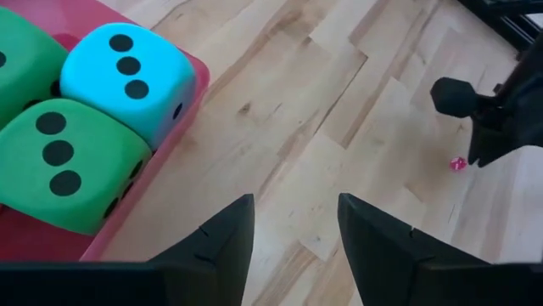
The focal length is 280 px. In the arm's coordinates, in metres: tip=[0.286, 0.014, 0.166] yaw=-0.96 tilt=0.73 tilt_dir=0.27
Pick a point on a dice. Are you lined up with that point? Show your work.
Dice: at (129, 75)
Spot straight below the gripper: (232, 232)
Gap right in the image ≈ -0.096 m
Gap up in the image ≈ 0.109 m
Image right, in the arm's axes = (cos(yaw), sin(yaw)) = (cos(-0.96), sin(-0.96)) = (0.574, -0.819)
Image up, in the arm's axes = (-sin(yaw), cos(yaw)) = (0.819, 0.574)
Move = gap right × image right + gap up × image up = -0.096 × (0.574, -0.819) + 0.109 × (0.819, 0.574) = (0.034, 0.141) m
Target = tip + move = (0.286, 0.014) + (0.034, 0.141) = (0.320, 0.155) m
Length of the move = √(0.034² + 0.141²) = 0.145 m
Lined up (within 0.02 m)? 0.145 ≥ 0.02, so no
